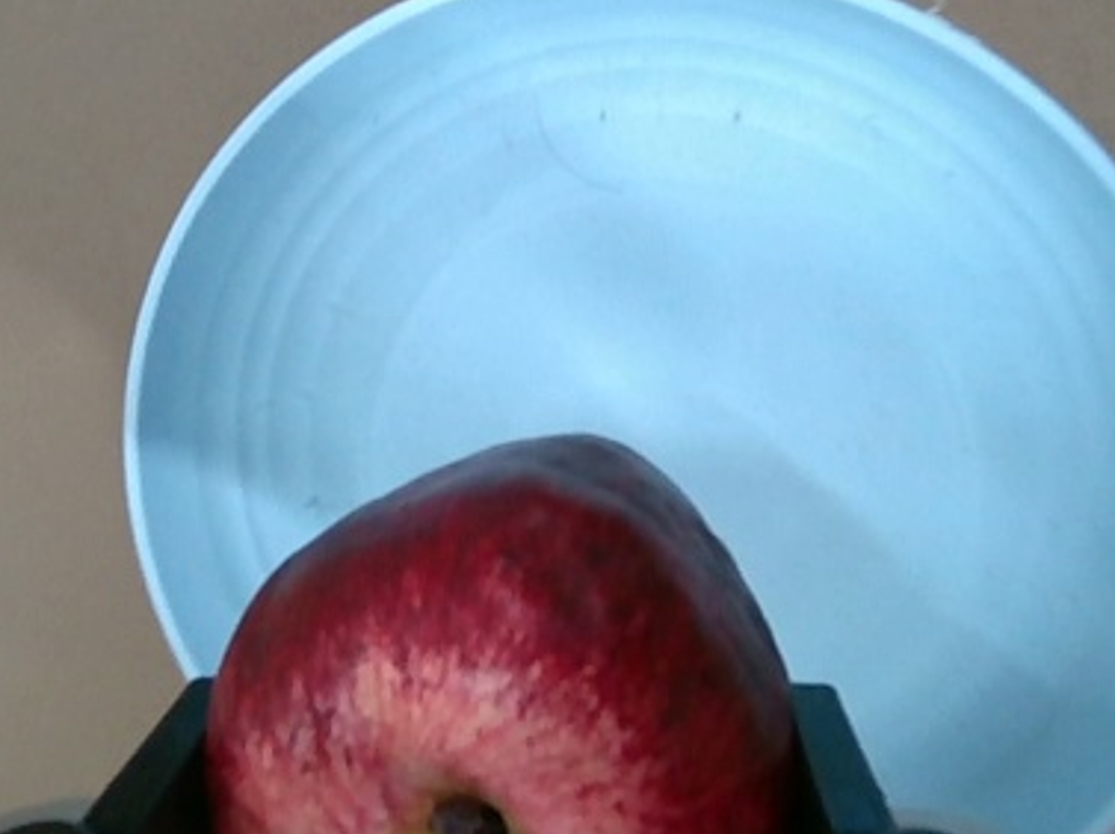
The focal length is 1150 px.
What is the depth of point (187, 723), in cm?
13.9
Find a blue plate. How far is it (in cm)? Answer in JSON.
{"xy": [714, 211], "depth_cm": 21.0}
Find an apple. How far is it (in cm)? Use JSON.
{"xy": [498, 720], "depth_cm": 11.8}
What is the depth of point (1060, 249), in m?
0.193
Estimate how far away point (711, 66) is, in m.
0.199
